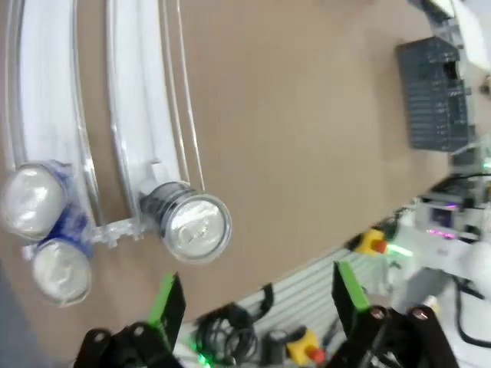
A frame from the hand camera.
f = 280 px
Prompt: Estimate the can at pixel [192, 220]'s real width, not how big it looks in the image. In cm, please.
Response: Looks like 5.5 centimeters.

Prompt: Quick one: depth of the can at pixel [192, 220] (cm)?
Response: 20.6 centimeters, roughly.

